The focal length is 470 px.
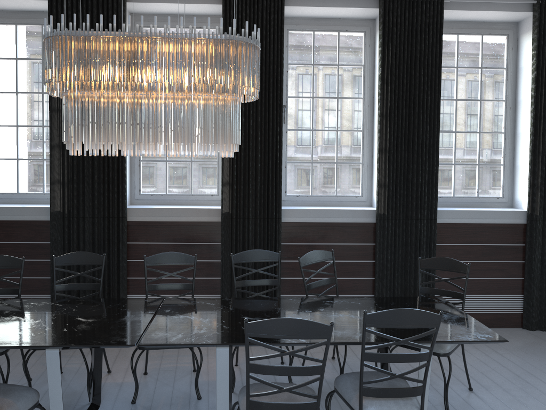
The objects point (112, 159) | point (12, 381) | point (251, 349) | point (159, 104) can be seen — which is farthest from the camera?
point (112, 159)

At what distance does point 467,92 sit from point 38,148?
15.1ft

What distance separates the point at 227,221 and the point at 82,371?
1.79m

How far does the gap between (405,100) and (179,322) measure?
122 inches

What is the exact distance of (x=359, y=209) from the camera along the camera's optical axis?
4782mm

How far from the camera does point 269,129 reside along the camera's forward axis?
182 inches

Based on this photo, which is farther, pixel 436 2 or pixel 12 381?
pixel 436 2

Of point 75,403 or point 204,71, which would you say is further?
point 75,403

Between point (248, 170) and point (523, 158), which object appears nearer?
point (248, 170)

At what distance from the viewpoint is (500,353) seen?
165 inches

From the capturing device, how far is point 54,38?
2613 millimetres

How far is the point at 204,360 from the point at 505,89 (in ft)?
13.5

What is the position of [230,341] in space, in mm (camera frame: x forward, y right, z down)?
(2520, -229, 828)

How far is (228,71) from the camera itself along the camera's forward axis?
2.68 m

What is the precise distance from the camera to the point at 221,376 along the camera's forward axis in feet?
8.37

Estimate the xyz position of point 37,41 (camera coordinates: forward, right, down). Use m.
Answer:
(4.89, -2.44, -1.49)

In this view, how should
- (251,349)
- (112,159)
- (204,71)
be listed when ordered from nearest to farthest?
(204,71) < (251,349) < (112,159)

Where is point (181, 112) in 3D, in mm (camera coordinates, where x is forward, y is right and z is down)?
(2699, -522, -420)

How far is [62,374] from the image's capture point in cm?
367

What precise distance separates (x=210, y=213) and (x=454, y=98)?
287 centimetres

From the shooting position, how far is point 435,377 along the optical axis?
12.1 feet

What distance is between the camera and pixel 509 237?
15.8 feet

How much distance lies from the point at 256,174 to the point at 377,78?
5.31ft
